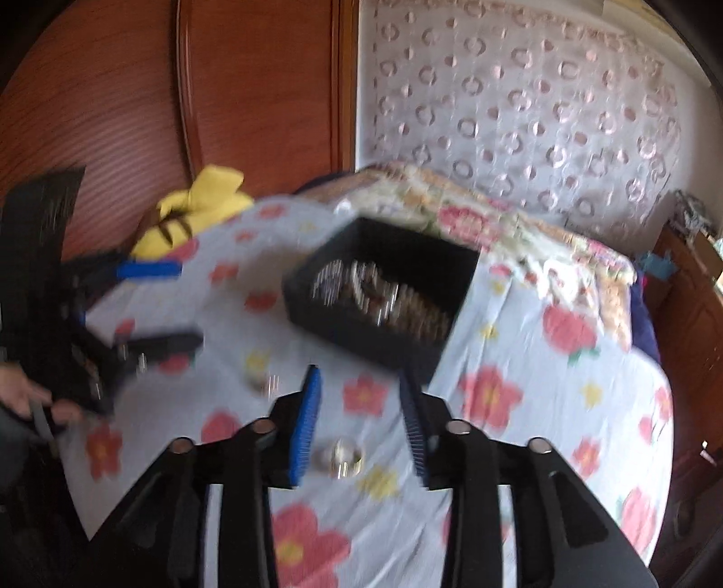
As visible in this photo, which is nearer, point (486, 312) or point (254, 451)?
point (254, 451)

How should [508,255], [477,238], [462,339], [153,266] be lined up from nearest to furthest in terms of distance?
[153,266] < [462,339] < [508,255] < [477,238]

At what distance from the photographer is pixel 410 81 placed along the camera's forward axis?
4.938 ft

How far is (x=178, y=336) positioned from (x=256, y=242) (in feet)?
0.79

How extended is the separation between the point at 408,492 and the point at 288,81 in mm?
1188

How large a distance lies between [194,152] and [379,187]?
28.62 inches

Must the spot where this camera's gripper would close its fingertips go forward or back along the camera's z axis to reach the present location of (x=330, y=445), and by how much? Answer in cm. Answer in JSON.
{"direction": "forward", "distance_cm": 4.0}

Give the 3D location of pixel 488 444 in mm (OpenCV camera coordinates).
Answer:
(38, 41, 69)

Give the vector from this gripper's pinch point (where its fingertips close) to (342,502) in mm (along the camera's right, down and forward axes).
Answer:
(-12, 85, 12)

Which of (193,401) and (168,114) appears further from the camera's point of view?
(168,114)

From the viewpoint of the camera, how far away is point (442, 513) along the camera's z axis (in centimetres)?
13.3

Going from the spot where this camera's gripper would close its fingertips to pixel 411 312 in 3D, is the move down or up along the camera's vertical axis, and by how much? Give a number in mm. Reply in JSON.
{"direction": "up", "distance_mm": 31}

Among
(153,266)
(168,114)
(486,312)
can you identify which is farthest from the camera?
(168,114)

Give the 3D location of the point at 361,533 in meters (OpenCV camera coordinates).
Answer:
(0.001, 0.137, 0.126)

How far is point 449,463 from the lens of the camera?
0.07m

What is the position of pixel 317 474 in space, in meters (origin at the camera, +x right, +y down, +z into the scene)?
(-0.027, 0.109, 0.154)

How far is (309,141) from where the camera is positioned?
103.8 cm

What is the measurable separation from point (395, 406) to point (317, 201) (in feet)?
2.95

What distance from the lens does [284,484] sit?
2.23 inches

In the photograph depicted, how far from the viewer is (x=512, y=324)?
0.808 ft

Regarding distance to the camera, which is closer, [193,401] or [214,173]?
[193,401]

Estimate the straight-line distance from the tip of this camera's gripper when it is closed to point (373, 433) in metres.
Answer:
0.07

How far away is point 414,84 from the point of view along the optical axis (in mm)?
1508

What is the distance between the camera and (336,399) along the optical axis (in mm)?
195

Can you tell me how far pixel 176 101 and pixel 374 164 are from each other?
100.6cm

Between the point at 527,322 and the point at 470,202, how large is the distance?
3.350 ft

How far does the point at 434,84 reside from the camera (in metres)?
1.43
